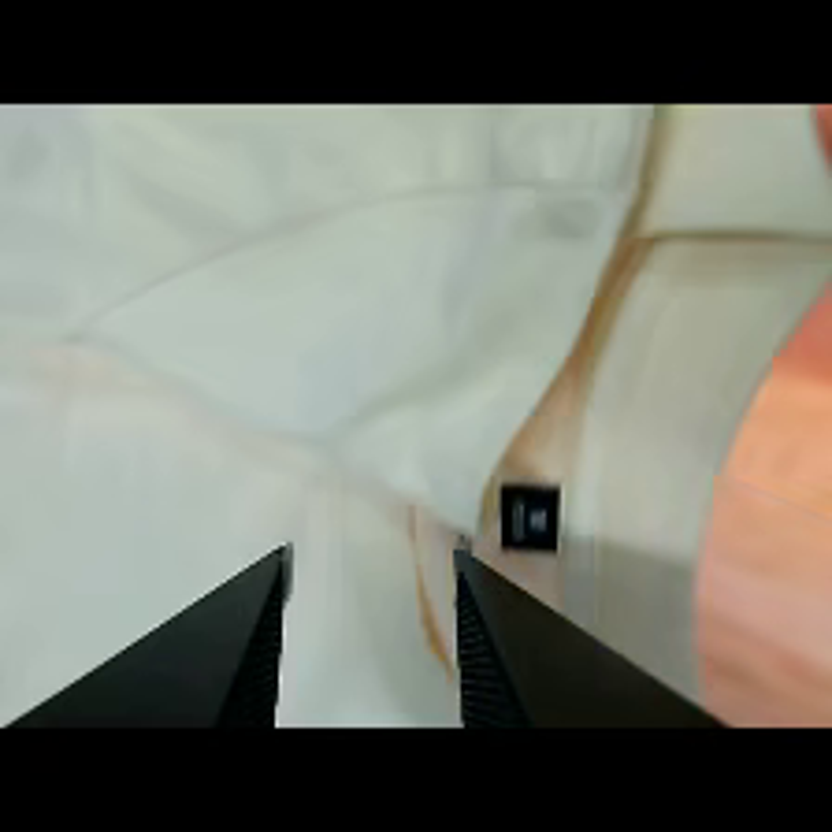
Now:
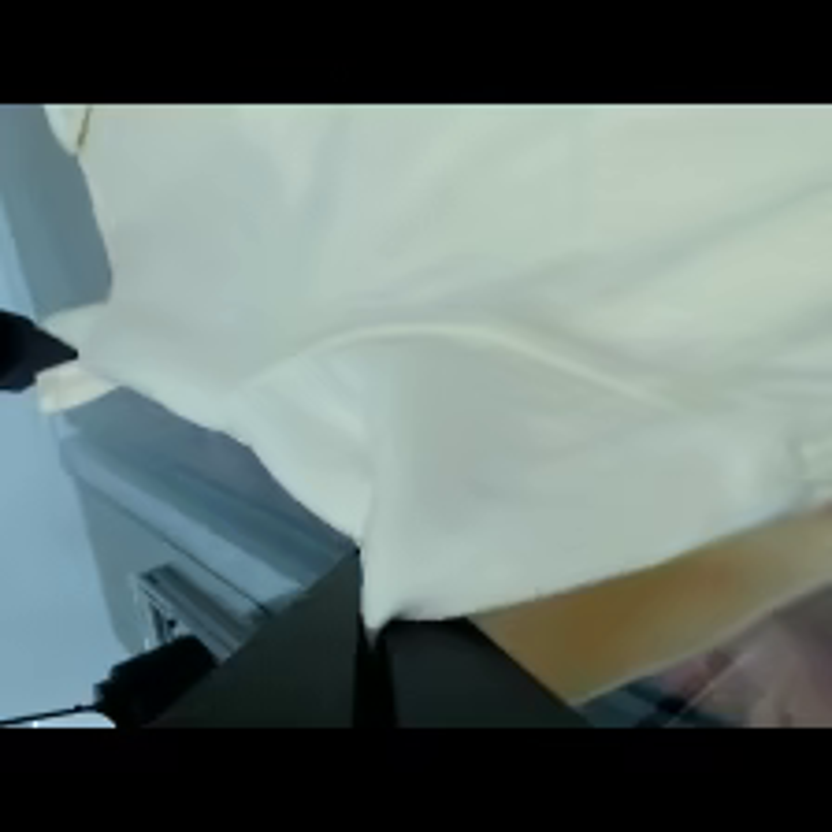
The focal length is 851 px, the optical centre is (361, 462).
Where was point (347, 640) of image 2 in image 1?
on the gripper
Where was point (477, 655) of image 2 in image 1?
on the gripper
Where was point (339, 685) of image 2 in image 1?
on the gripper
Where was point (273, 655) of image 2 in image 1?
on the gripper
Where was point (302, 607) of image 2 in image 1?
on the gripper
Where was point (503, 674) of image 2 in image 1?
on the gripper
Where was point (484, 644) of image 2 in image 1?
on the gripper
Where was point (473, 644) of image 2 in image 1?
on the gripper
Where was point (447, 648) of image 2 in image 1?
on the gripper
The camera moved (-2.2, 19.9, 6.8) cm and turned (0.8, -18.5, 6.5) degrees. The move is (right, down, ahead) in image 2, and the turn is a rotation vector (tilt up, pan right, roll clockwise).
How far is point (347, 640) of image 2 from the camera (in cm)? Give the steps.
Same point in image 1: it moves with the camera, so can't triangulate
Depth by eye ≈ 12.3 cm
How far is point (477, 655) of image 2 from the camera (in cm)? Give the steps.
Same point in image 1: it moves with the camera, so can't triangulate
Depth by eye ≈ 11.8 cm
